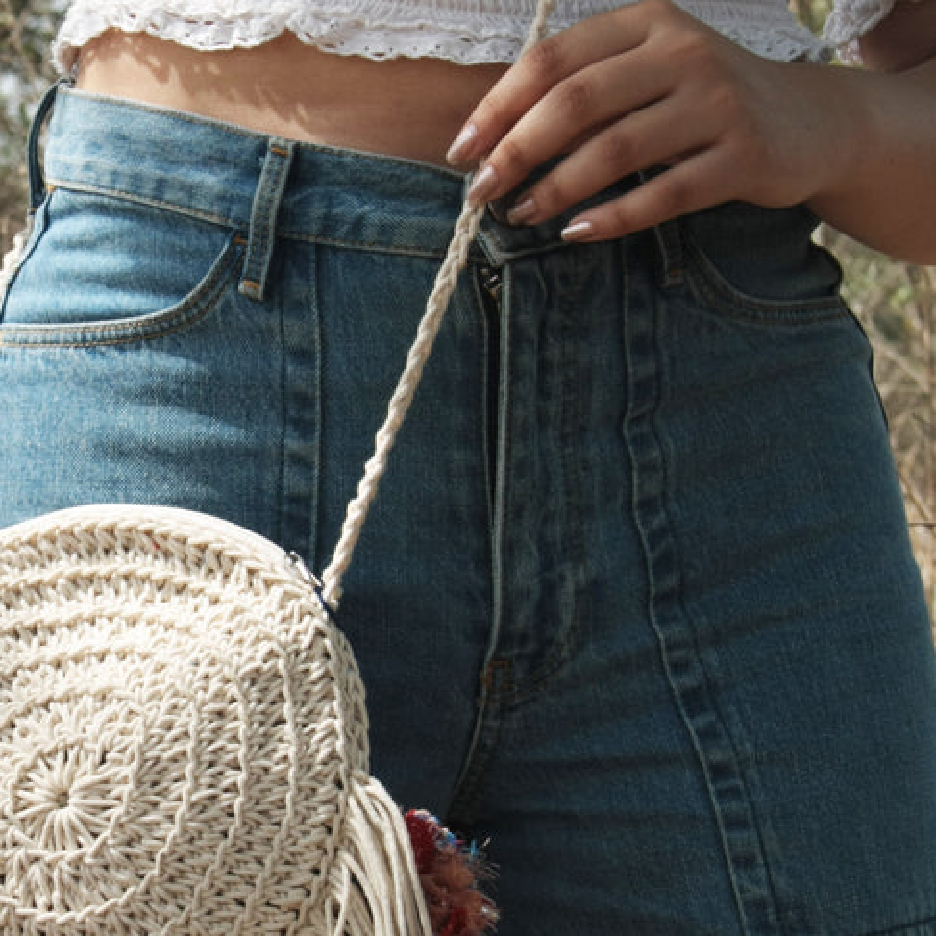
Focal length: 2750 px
Q1. How far is the belt loop @ (266,216) to the red tassel @ (452,892) in cm? Round it.
A1. 26

Q2. How long is the belt loop @ (266,216) in cm? Round it.
A2. 6

Q3. Ignore everything else; how wide is the belt loop @ (266,216) in cm? Round it.
A3. 1

Q4. How far is the belt loop @ (266,216) from me, looking through this camera in cm? Round it.
A4. 101

